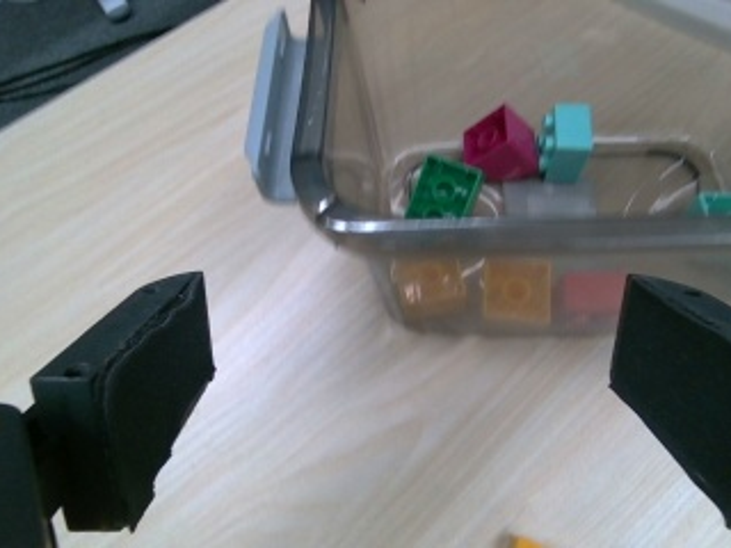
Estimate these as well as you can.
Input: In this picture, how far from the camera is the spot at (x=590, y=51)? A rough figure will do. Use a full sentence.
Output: Measured from the camera, the spot at (x=590, y=51) is 342 mm away.
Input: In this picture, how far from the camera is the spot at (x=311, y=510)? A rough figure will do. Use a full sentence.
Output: Measured from the camera, the spot at (x=311, y=510) is 232 mm away.
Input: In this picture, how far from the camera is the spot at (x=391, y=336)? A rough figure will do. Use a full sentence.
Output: Measured from the camera, the spot at (x=391, y=336) is 266 mm away.
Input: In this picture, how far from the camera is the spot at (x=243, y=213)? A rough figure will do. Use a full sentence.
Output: Measured from the camera, the spot at (x=243, y=213) is 314 mm away.
